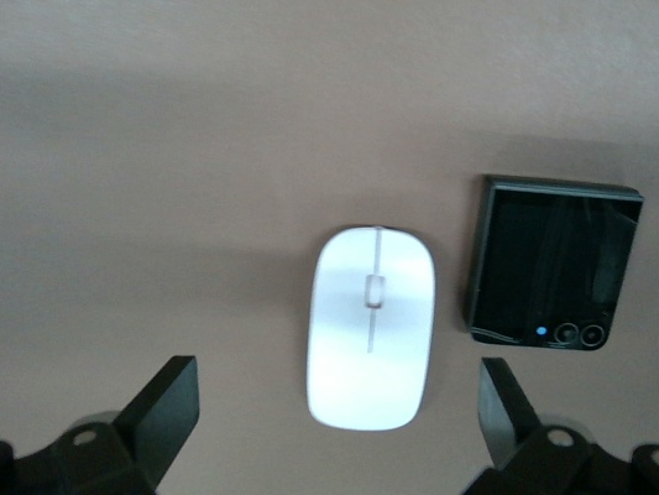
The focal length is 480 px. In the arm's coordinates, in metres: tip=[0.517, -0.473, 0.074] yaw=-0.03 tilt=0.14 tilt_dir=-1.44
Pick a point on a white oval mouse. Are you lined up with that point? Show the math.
White oval mouse: at (371, 309)
Where the gripper would land: (343, 310)
Offset right in the picture ≈ 0.013 m
Offset up in the picture ≈ 0.000 m
Picture right, in the arm's axes = (cos(yaw), sin(yaw)) = (cos(-0.03), sin(-0.03)) = (1.000, -0.030)
Picture up, in the arm's axes = (-sin(yaw), cos(yaw)) = (0.030, 1.000)
Move = offset right * picture right + offset up * picture up = 0.013 * (1.000, -0.030) + 0.000 * (0.030, 1.000) = (0.013, 0.000) m
Goal = tip + move = (0.517, -0.473) + (0.013, 0.000) = (0.530, -0.473) m
Distance to move = sqrt(0.013^2 + 0.000^2) = 0.013 m
Lined up (within 0.02 m)? 0.013 < 0.02, so yes
